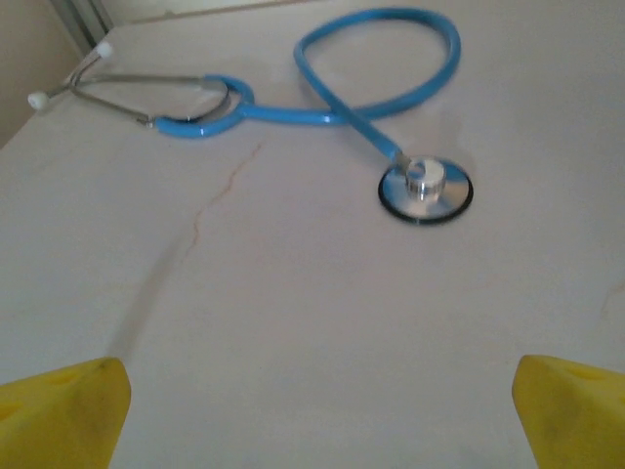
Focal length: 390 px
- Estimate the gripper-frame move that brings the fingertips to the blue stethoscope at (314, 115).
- Left 0.2 cm / up 3.5 cm / forward 17.7 cm
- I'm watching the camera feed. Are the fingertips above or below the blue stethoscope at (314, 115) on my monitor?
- Below
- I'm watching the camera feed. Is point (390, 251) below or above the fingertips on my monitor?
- Above
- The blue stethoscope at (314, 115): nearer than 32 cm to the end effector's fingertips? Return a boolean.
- True
